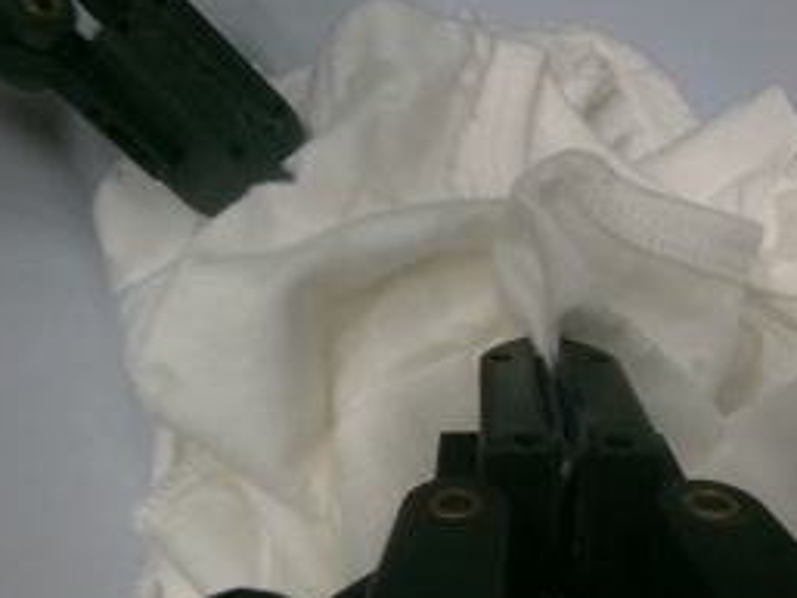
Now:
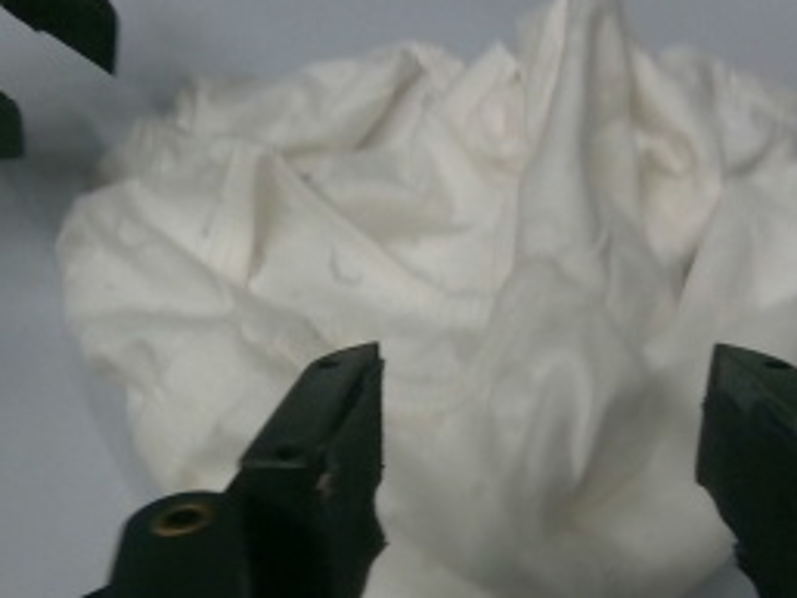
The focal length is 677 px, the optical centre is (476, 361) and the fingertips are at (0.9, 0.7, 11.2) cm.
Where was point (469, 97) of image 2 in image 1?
[719, 169]
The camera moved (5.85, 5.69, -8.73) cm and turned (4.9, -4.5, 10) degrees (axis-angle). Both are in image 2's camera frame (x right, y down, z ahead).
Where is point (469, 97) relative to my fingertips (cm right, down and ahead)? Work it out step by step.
In image 1: (719, 169)
Lens distortion: small
Without the rotation = (719, 169) rotated by (-4.9, 4.5, -10) degrees = (741, 181)
Disparity in x = 741 - 469 = 272 px
Pixels from centre = 741 - 476 = 265 px
Depth = (focal length × move right - pixels from centre × move ahead) / disparity = (677 × 5.85 - 265 × (-8.73)) / 272 = (3960.45 - (-2313.45)) / 272 = 6273.9 / 272 = 23.1 cm
Right of the camera = (x - centre x) × depth / focal length = (469 - 476) × 23.1 / 677 = -0.2 cm
Down from the camera = (y - centre y) × depth / focal length = (97 - 361) × 23.1 / 677 = -9.0 cm
Offset = (right, down, depth) - fingertips = (-0.2, -9.0, 23.1) - (0.9, 0.7, 11.2) = (-1.1, -9.7, 11.9) cm
Is that point where the fingertips would close? no
